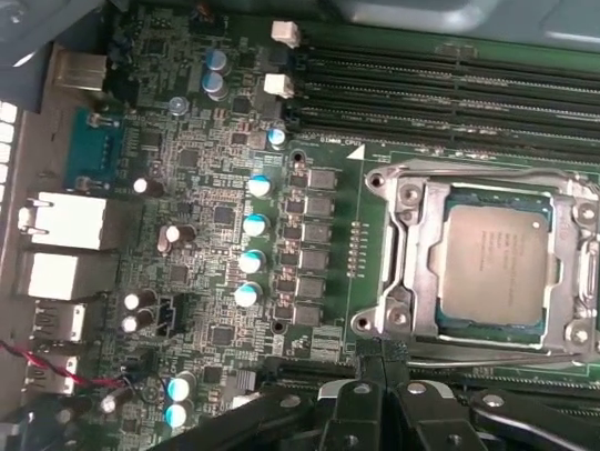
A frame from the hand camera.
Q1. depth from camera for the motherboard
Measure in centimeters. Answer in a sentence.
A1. I'd estimate 17.7 cm.

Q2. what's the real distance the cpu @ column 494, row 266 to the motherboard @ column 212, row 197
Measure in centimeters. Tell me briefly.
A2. approx 11.4 cm

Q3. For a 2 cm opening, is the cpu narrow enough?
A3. Nope

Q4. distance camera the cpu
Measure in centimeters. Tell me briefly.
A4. 16.9 cm or so.

